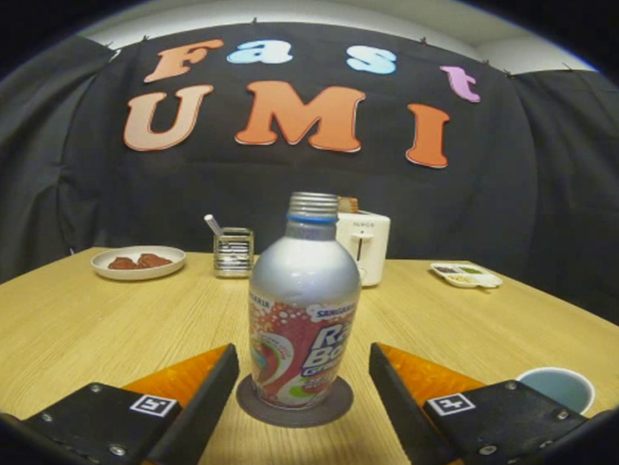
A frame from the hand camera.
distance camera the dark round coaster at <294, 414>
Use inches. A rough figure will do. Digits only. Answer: 6
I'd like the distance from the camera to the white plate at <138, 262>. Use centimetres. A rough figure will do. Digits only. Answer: 48
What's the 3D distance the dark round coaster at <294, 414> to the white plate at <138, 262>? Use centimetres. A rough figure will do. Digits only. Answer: 49
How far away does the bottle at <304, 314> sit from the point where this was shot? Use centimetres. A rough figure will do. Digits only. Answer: 13
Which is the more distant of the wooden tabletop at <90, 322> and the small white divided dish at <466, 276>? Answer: small white divided dish
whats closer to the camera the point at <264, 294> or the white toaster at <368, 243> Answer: point at <264, 294>
